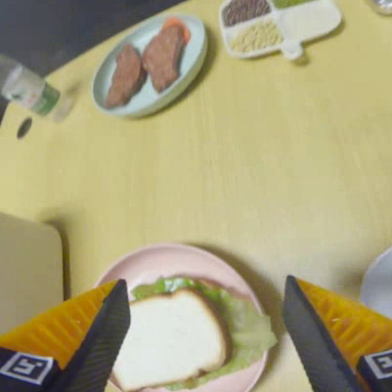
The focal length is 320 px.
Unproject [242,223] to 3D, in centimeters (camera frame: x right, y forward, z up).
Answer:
(4.6, 31.5, -3.2)

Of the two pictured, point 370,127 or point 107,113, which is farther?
point 107,113

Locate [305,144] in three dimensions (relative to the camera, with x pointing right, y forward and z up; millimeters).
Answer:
(112, 309, 58)

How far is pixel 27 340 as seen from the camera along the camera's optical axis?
90 millimetres

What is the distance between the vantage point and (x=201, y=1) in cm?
47.9

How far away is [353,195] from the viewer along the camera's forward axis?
10.71 inches

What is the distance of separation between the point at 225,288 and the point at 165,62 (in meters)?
0.351

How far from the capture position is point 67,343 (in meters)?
0.092

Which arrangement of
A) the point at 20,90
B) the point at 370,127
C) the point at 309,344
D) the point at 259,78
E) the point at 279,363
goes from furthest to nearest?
1. the point at 20,90
2. the point at 259,78
3. the point at 370,127
4. the point at 279,363
5. the point at 309,344

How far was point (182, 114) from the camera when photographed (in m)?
0.398

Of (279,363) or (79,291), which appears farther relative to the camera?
(79,291)

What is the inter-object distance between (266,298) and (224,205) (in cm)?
11.6

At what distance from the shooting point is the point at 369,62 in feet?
0.978

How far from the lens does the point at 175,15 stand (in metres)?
0.446

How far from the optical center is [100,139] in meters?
0.460

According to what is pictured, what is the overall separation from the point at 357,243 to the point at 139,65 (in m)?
0.412

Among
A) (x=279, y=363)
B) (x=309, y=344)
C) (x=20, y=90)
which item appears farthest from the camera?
(x=20, y=90)

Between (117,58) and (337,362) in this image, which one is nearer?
(337,362)

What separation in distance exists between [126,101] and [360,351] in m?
0.454

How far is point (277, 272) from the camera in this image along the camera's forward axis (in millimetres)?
284

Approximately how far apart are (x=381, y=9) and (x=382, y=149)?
21.8 cm

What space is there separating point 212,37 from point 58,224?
394 mm

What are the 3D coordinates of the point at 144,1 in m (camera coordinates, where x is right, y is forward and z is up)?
(-0.118, 0.559, 0.471)
